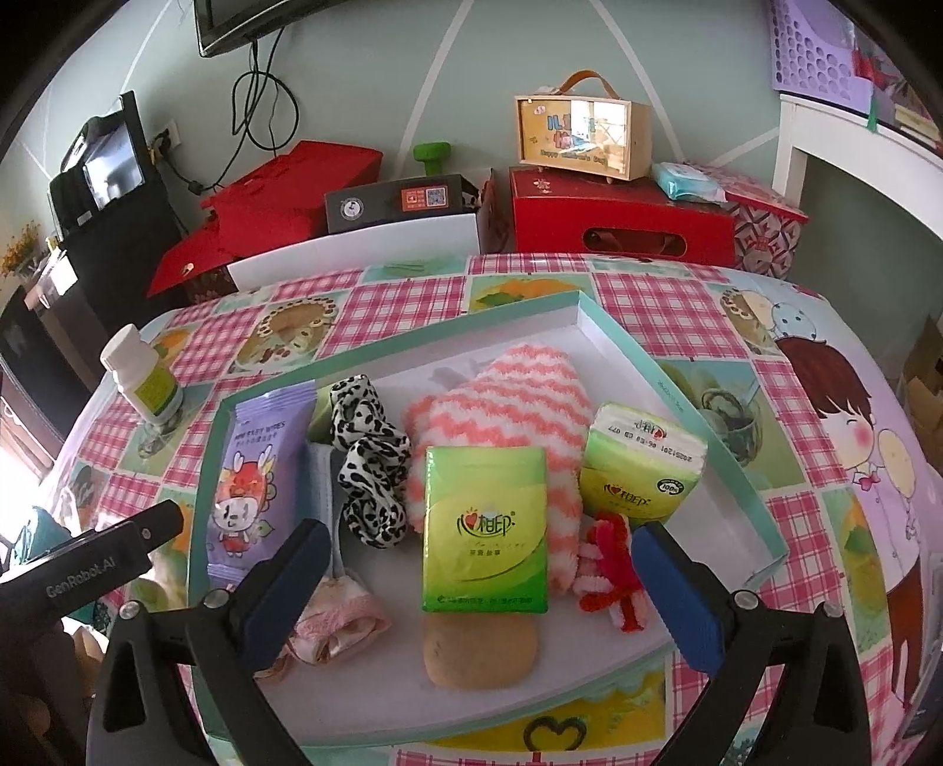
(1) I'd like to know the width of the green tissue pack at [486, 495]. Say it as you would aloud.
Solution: four centimetres
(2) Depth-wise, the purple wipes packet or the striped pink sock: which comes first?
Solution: the purple wipes packet
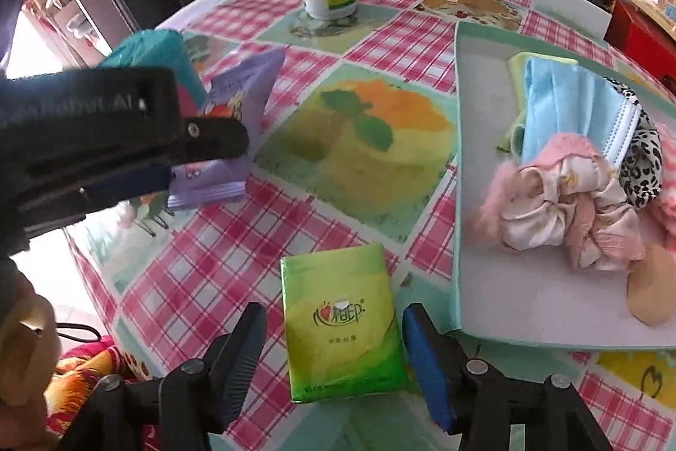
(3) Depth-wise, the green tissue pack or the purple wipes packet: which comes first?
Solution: the green tissue pack
